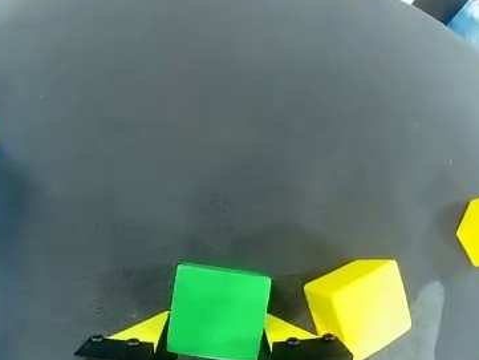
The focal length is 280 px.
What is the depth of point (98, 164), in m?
0.114
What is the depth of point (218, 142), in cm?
11.7
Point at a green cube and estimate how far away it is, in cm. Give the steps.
Location: (218, 314)
Edge pixels: (169, 306), (264, 321)
Size in pixels = sqrt((264 - 169)^2 + (321 - 306)^2) = 96 px
Actual size: about 3.2 cm
Depth = focal length * actual size / size in pixels = 280 * 3.2 / 96 = 9.3 cm
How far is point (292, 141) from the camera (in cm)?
11.8
